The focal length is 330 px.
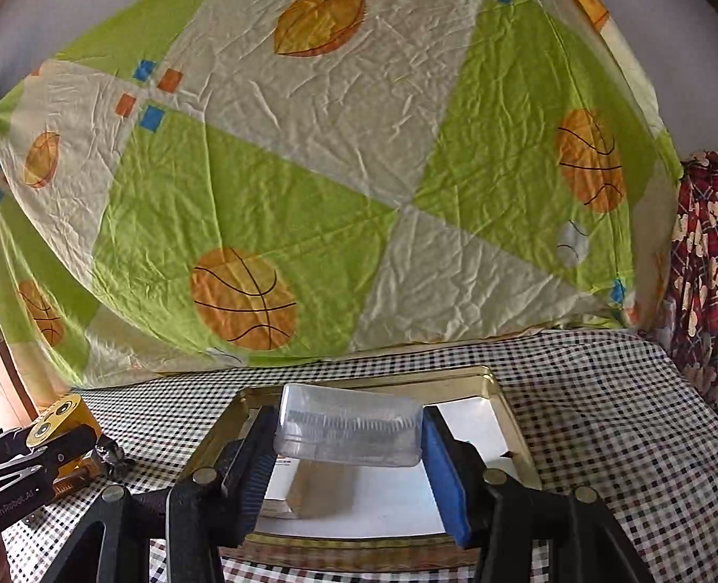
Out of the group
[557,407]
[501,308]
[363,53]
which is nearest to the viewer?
[557,407]

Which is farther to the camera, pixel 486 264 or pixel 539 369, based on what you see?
pixel 486 264

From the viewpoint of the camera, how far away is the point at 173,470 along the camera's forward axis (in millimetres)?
286

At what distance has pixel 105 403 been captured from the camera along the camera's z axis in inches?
17.83

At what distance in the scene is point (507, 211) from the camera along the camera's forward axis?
1.299 feet

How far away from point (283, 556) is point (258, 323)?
32.4cm

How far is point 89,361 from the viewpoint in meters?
0.483

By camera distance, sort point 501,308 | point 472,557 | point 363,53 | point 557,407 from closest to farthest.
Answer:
point 472,557, point 557,407, point 363,53, point 501,308

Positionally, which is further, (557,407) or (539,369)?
(539,369)

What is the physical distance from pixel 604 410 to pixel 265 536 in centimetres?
35.0

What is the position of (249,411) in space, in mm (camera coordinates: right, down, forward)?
(-133, 144, 358)

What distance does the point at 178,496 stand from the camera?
5.5 centimetres

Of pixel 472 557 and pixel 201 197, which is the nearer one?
pixel 472 557

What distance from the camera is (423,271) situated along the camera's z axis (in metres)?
0.421

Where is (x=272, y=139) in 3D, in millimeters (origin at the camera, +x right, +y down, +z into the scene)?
(-109, -201, 379)

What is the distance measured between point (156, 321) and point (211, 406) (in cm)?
17.2

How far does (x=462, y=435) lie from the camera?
28.1 centimetres

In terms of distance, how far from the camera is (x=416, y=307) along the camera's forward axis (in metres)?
0.436

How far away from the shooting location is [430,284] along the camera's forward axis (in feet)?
1.395

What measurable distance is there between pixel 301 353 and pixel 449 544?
1.162 feet

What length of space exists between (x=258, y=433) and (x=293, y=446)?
14 millimetres

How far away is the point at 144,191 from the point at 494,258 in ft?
1.669

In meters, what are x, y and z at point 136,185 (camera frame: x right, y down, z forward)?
(-0.330, -0.171, 0.387)
